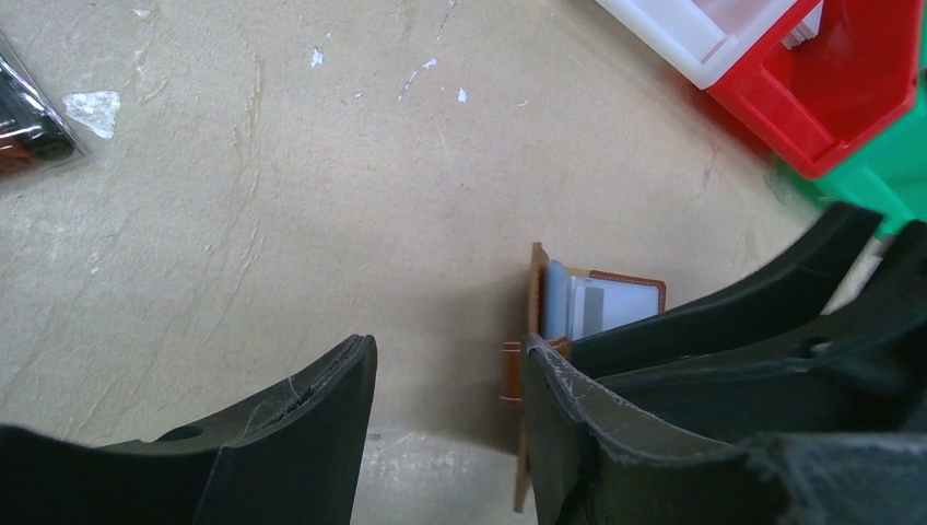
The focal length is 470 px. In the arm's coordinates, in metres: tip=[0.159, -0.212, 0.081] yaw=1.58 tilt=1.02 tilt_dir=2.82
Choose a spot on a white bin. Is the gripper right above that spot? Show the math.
White bin: at (700, 32)
Spot straight below the gripper: (377, 337)
Gap right in the picture ≈ 0.164 m
Gap up in the picture ≈ 0.169 m
Picture right, in the arm's axes = (cos(yaw), sin(yaw)) = (cos(1.58), sin(1.58)) = (-0.009, 1.000)
Picture up, in the arm's axes = (-sin(yaw), cos(yaw)) = (-1.000, -0.009)
Move = gap right × picture right + gap up × picture up = 0.164 × (-0.009, 1.000) + 0.169 × (-1.000, -0.009) = (-0.170, 0.162) m
Goal = tip + move = (0.159, -0.212) + (-0.170, 0.162) = (-0.011, -0.050) m
Distance to move = √((-0.170)² + 0.162²) = 0.235 m
Lined up (within 0.02 m)? 0.235 ≥ 0.02, so no
